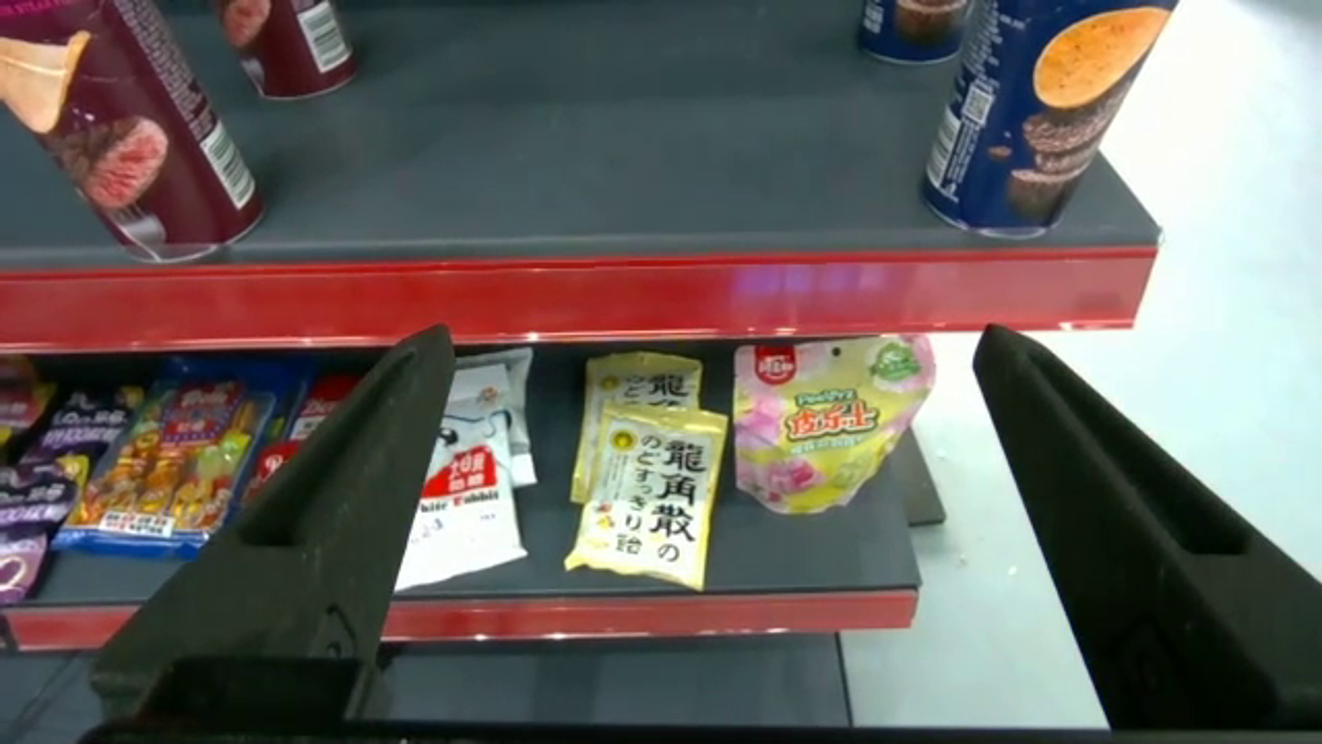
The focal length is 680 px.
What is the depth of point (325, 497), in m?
0.086
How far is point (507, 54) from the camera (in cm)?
45.5
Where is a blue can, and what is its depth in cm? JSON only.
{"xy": [1054, 50], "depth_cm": 25.8}
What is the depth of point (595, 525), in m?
0.674
